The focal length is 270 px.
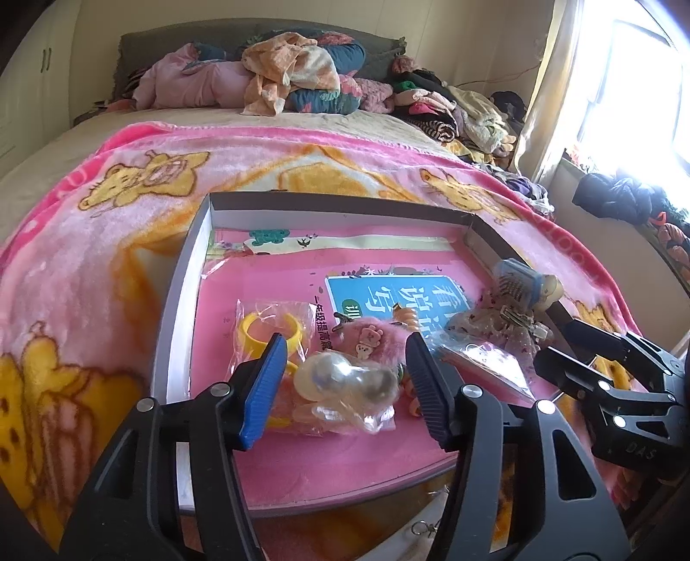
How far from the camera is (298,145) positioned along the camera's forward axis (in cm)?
43.8

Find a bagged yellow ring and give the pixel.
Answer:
[270,335]

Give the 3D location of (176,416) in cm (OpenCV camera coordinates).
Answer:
(-5.4, 4.6, 6.4)

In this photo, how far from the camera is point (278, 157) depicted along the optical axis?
392mm

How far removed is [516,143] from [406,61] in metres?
0.950

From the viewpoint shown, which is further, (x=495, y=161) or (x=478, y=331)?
(x=495, y=161)

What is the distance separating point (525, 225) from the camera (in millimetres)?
431

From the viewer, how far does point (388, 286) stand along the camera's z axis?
8.23 inches

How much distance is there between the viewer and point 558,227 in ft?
1.365

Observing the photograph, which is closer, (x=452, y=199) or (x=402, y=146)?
(x=452, y=199)

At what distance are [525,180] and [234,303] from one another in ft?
5.390

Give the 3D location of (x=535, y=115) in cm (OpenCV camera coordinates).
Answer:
(127.3, -105.5, 118.1)

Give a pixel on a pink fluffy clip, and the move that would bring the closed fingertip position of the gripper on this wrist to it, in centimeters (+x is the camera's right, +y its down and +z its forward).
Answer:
(373, 341), offset (1.5, -0.1, 0.2)

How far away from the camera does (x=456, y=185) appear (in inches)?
19.36

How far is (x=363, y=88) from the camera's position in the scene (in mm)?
1301

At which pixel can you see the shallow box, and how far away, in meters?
(181, 298), 0.131 meters

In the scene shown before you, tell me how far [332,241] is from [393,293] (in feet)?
0.256

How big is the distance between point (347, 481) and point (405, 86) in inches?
71.61

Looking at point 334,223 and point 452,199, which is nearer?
point 334,223

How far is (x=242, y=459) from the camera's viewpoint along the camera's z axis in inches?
3.78
